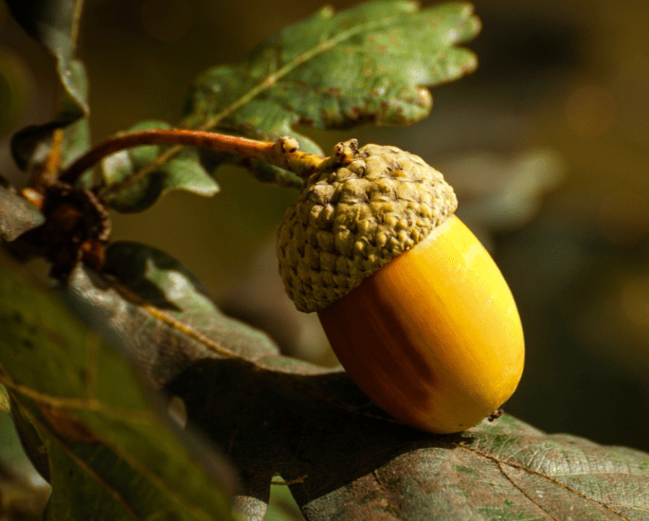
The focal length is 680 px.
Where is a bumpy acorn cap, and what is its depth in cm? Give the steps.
Location: (357, 219)
Edges: (283, 279), (425, 164)
Size in pixels = √((425 − 283)² + (279 − 164)²) = 183 px
Actual size ≈ 1.6 cm
Distance from the camera = focal length × actual size ÷ size in pixels = 680 × 1.6 ÷ 183 = 5.9 cm
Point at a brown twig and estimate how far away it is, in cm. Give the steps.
Location: (201, 140)
Edges: (61, 174), (322, 157)
Size in pixels = √((322 − 61)² + (174 − 157)²) = 262 px
Actual size ≈ 2.4 cm
Distance from the camera = focal length × actual size ÷ size in pixels = 680 × 2.4 ÷ 262 = 6.2 cm
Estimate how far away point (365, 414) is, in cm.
6.3
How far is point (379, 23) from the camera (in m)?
0.082
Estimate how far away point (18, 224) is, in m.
0.063
